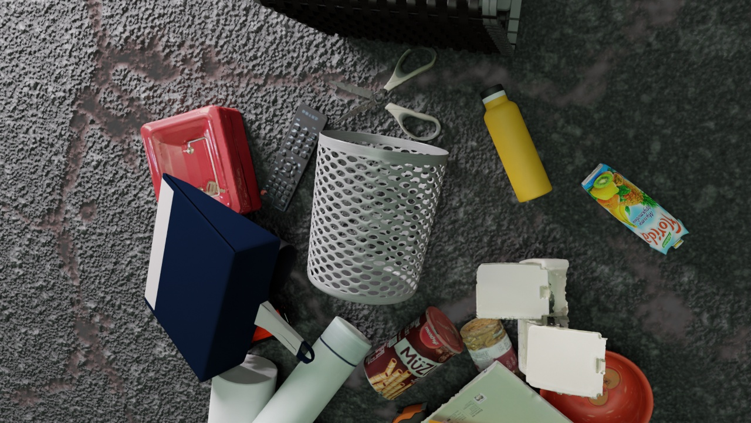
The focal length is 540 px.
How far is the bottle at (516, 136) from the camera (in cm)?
66.2
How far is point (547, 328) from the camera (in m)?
0.546
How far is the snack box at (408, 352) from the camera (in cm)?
72.2
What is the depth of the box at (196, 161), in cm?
75.9
